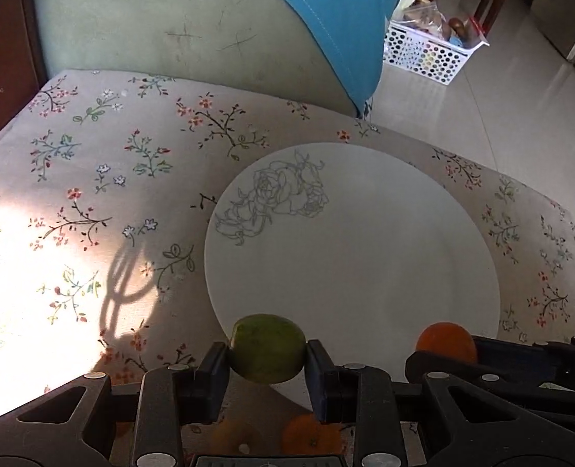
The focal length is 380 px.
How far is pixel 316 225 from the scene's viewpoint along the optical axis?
262 millimetres

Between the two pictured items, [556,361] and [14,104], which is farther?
[14,104]

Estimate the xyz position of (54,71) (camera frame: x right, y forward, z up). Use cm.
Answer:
(-23.6, 31.8, 17.1)

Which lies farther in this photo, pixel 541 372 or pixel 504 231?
pixel 504 231

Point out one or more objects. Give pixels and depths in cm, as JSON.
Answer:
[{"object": "white plate", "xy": [351, 232], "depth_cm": 26.6}, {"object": "green round fruit", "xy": [266, 353], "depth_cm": 13.6}, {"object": "orange fruit", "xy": [444, 340], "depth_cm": 16.8}]

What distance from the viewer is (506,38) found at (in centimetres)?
182.5

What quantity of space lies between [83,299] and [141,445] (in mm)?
170

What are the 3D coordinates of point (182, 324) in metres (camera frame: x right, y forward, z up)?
(-0.060, 0.210, -0.052)

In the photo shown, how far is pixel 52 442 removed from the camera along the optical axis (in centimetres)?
5.6

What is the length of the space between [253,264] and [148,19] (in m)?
0.23

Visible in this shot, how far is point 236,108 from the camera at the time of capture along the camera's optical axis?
1.019 ft

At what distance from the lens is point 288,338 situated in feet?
0.46

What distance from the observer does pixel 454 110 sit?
1.08 metres

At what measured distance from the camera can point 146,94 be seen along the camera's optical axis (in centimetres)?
30.4

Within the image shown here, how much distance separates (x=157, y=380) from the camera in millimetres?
92

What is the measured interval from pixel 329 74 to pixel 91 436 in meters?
0.31

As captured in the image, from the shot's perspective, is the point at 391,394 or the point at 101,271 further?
the point at 101,271

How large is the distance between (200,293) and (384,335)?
0.12 meters
